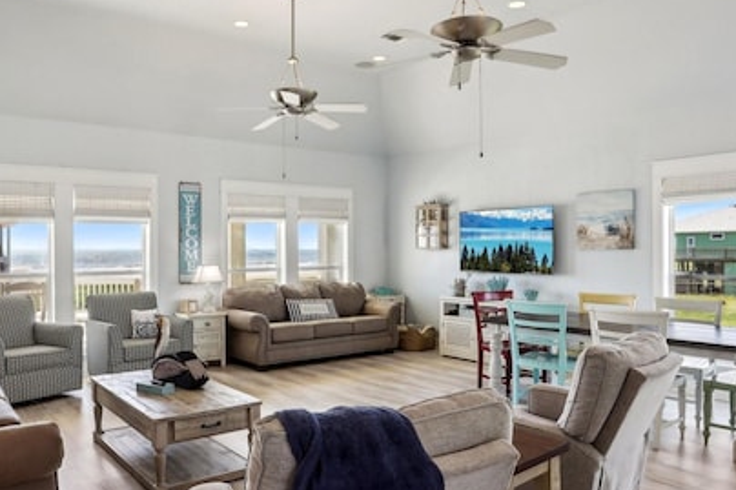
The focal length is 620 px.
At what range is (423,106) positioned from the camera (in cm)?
798

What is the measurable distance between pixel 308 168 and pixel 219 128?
1.49 metres

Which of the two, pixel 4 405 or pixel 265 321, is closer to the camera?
pixel 4 405

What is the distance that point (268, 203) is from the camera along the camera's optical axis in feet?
26.7

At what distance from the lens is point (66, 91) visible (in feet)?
19.9

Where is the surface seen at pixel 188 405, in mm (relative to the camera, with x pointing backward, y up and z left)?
(-3639, -963, 1082)

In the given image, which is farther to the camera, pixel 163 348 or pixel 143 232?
pixel 143 232

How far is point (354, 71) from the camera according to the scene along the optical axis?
7631 millimetres

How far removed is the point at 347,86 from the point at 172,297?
3.36 metres

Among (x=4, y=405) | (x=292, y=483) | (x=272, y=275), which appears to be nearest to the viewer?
(x=292, y=483)

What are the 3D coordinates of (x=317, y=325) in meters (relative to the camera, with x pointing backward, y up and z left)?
(-7.32, -0.95, 0.61)

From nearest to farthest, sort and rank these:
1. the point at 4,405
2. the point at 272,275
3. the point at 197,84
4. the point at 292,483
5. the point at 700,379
the point at 292,483
the point at 4,405
the point at 700,379
the point at 197,84
the point at 272,275

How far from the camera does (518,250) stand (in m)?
7.65

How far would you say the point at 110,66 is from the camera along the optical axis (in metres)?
6.03

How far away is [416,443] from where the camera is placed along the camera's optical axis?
161 cm

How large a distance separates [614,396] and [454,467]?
1330 mm

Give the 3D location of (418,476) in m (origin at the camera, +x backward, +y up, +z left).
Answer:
(-1.58, -0.58, -0.12)

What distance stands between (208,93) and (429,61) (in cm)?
254

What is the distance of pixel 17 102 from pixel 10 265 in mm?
1670

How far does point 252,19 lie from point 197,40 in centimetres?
85

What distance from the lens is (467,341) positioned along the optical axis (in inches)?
301

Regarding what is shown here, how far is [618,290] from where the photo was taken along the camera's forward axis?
6.82 m

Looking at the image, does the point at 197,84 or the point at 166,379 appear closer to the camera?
the point at 166,379
